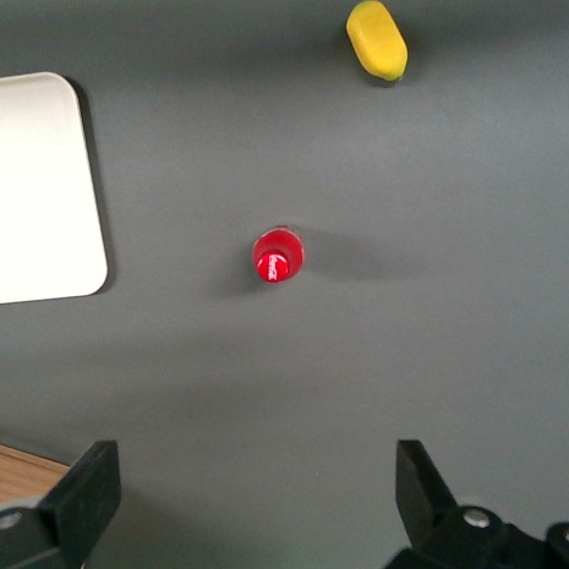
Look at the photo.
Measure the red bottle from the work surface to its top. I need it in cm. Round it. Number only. 18
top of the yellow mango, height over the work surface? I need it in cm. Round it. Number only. 5
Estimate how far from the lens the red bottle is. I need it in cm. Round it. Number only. 40
